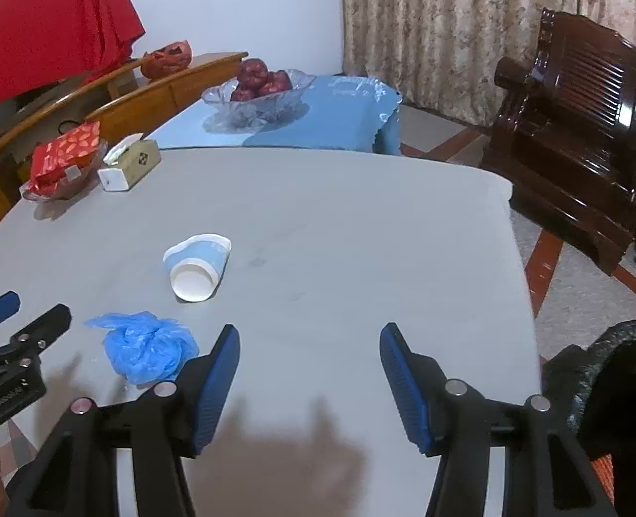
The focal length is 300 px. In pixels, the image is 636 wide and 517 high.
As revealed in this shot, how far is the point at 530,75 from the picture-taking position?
80.9 centimetres

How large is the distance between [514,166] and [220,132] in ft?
3.69

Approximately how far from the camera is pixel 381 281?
1.047 ft

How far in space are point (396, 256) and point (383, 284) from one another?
0.146 ft

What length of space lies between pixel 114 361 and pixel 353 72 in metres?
2.65

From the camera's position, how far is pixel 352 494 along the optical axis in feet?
0.59

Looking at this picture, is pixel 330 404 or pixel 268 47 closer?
pixel 330 404

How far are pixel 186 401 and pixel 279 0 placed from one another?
2.31 m

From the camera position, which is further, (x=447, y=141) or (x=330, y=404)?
(x=447, y=141)

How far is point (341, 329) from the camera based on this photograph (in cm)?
28.4

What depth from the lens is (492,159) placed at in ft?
3.63

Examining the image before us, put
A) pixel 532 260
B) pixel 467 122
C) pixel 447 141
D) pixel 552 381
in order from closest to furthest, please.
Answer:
pixel 552 381 < pixel 532 260 < pixel 447 141 < pixel 467 122

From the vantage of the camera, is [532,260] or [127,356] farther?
[532,260]

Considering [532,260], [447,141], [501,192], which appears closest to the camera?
[501,192]

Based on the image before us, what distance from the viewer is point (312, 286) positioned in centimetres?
32.2

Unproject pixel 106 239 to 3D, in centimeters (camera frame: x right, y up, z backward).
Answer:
(-34.4, 2.9, -40.8)

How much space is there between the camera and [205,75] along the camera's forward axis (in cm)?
115.3

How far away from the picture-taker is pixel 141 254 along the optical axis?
1.233 feet

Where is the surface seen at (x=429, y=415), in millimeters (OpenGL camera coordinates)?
(29, -41, -68)

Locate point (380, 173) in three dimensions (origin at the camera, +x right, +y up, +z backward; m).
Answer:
(0.100, 0.134, -0.462)

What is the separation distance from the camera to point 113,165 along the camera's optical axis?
18.59 inches

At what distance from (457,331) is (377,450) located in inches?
5.38

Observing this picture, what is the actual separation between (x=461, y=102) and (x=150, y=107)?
6.370 feet
